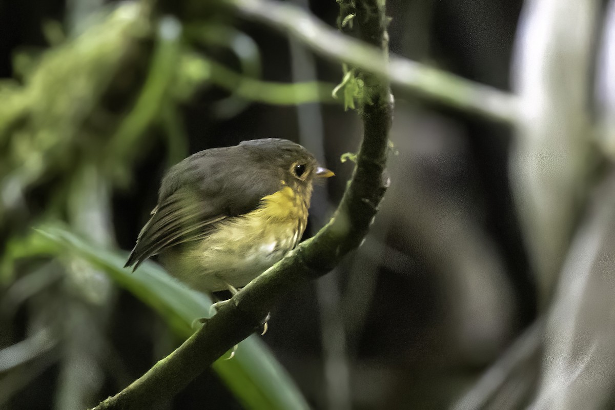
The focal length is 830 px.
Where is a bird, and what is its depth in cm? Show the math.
Location: (229, 212)
Endpoints: (133, 269), (316, 160)
Size in the image = √((316 - 133)² + (269 - 160)²) = 213 px
Actual size ≈ 8.3 cm
Distance = focal length · actual size / size in the image = 830 · 8.3 / 213 = 32.3 cm
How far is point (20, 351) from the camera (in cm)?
39.0
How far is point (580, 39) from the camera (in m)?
0.400
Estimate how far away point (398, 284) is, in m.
0.388
